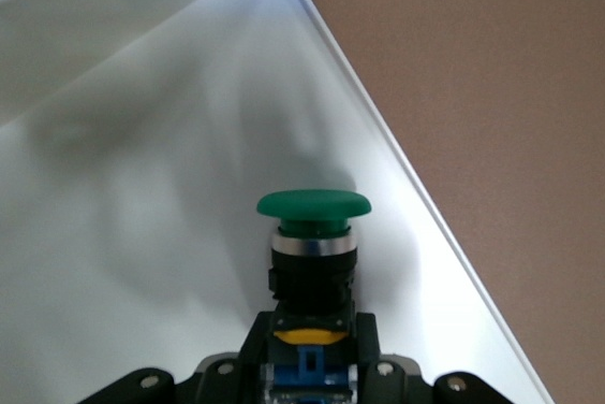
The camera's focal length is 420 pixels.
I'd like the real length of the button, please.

33 millimeters

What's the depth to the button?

134 millimeters

